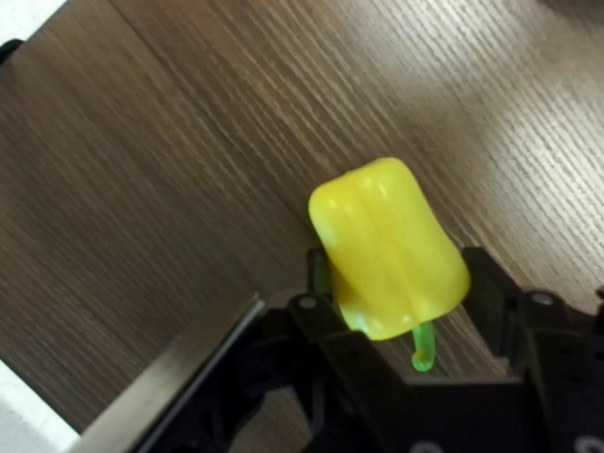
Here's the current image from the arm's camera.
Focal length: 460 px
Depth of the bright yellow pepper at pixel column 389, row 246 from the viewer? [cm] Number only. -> 15.8
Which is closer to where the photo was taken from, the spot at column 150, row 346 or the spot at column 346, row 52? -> spot at column 346, row 52
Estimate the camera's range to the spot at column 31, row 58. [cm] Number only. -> 18.8
